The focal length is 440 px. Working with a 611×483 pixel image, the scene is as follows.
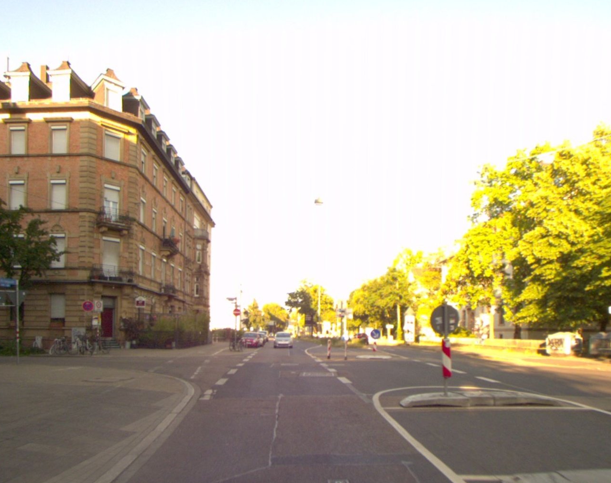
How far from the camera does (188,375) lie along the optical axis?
48.1 feet

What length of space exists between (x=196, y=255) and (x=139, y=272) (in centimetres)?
1829

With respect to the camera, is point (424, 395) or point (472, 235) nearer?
point (424, 395)

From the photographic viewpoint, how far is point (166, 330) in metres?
29.4

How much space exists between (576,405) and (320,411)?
209 inches

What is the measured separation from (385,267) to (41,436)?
61.4 m

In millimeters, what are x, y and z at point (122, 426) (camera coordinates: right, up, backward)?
(-3116, -3070, -6755)

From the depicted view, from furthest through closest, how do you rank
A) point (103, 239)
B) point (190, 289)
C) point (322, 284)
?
point (322, 284)
point (190, 289)
point (103, 239)

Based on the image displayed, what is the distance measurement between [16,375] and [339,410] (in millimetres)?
10656

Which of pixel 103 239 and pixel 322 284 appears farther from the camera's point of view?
pixel 322 284

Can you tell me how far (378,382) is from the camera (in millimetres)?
12622

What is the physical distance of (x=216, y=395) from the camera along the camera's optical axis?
34.3ft

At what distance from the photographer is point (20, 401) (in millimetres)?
8012

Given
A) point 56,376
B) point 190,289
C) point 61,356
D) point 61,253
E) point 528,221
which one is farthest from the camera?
point 190,289

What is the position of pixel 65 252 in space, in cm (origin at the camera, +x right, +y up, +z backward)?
(-1435, -65, -2579)

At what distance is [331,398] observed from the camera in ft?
31.9

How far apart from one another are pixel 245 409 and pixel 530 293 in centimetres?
3064

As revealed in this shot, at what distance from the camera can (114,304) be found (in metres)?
29.1

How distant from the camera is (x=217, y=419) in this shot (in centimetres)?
776

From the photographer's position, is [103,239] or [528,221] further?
[528,221]

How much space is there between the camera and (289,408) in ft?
28.4

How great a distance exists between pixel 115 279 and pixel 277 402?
873 inches

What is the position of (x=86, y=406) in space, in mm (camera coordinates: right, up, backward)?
(-4343, -3202, -7944)
